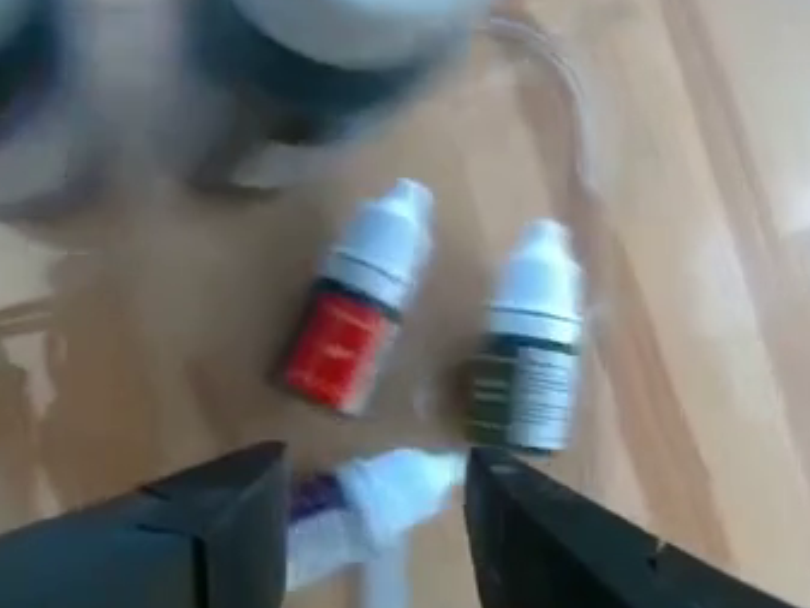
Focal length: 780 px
### Does the small bottle at (525, 368) lie left or right of the jaws? Tell me briefly.
Right, judging by the image.

